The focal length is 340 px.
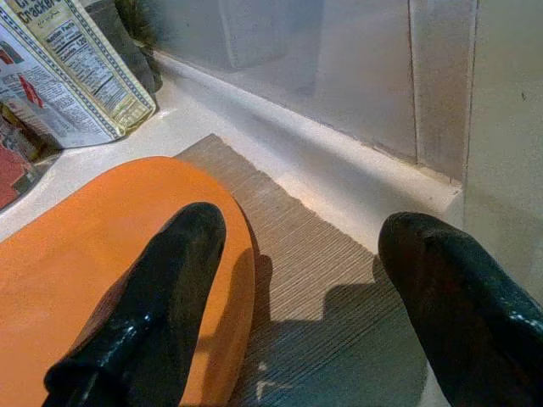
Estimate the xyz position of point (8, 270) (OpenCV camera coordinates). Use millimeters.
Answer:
(-175, 48, 227)

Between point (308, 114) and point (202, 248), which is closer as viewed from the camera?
point (202, 248)

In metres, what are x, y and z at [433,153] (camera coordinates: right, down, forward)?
(0.055, -0.015, 0.114)

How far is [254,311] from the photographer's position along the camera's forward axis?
0.14 meters

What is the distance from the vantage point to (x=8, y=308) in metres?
0.20

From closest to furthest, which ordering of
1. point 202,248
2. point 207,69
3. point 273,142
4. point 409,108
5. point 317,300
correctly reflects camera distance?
point 202,248 < point 409,108 < point 317,300 < point 273,142 < point 207,69

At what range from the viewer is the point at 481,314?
6.1 centimetres

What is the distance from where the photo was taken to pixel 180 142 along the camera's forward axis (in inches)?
13.27

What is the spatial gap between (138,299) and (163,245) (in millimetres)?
16

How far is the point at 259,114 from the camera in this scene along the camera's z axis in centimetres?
22.6

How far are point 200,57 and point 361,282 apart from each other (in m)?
0.25

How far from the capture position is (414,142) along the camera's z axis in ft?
0.38

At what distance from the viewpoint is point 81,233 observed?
0.23m

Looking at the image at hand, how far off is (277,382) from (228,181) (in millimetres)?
136

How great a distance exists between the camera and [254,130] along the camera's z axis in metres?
0.24

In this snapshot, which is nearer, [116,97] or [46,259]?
[46,259]

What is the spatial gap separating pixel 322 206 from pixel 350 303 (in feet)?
0.19

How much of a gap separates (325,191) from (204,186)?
7.9 cm

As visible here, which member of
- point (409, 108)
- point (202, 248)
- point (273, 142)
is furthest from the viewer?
point (273, 142)

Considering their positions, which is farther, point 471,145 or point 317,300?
point 317,300

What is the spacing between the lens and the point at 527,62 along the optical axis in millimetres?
86

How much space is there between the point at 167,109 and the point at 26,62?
0.13 metres

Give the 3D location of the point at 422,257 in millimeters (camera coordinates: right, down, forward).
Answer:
(35, 14, 80)
